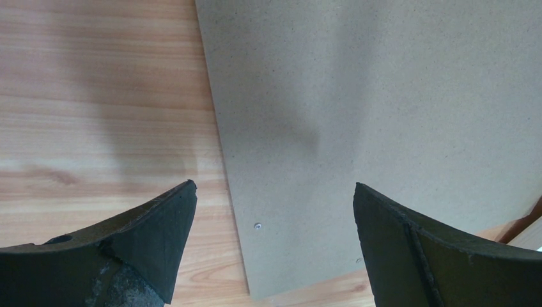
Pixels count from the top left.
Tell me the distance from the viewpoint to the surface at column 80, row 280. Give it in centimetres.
~6.0 centimetres
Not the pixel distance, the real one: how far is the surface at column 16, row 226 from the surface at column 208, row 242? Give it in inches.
~4.1 inches
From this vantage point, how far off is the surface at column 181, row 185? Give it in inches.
~5.3 inches
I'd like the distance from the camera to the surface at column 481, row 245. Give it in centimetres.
~7.1 centimetres
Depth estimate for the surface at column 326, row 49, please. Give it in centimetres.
~14.2 centimetres
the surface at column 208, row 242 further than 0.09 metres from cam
Yes
